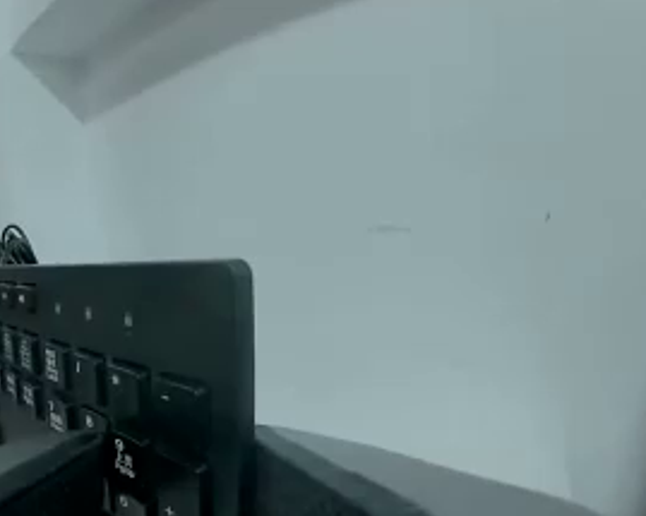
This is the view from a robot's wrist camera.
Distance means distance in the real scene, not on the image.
What is the direct line distance between the spot at pixel (39, 61) and the spot at pixel (354, 373)? A rough figure will do.
0.82 meters
Is the spot at pixel (25, 152) more remote from the camera than the spot at pixel (6, 378)? True or false?
true
Is the spot at pixel (354, 373) less than 0.23 meters from the camera? True or false?
false
Find the depth of the spot at pixel (505, 416). A rough figure will do.
0.43 meters
Let me check the distance from the spot at pixel (6, 378) to the spot at pixel (25, 152). A rough figure will do.
0.63 meters
What distance separates the spot at pixel (330, 382) from the spot at pixel (505, 416)? A rough figure will do.
0.23 meters
Estimate the distance from the camera to the spot at pixel (330, 382). A rough figure will do.
0.51 meters
Tell me the distance from the viewpoint to the spot at pixel (368, 250). A rough figure will do.
0.47 meters
